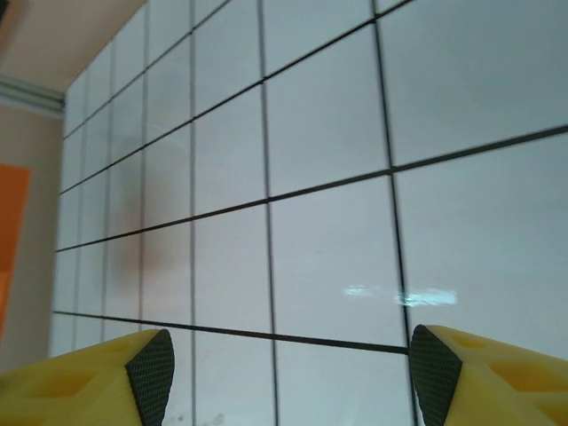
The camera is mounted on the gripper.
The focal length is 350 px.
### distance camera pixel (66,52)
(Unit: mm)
That's 560 millimetres.

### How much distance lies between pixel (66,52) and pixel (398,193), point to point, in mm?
~606 millimetres

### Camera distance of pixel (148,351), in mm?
It's about 80 millimetres away.

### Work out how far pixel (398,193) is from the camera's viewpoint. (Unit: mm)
Estimated at 200 millimetres.

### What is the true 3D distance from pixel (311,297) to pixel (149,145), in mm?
The distance is about 285 millimetres.

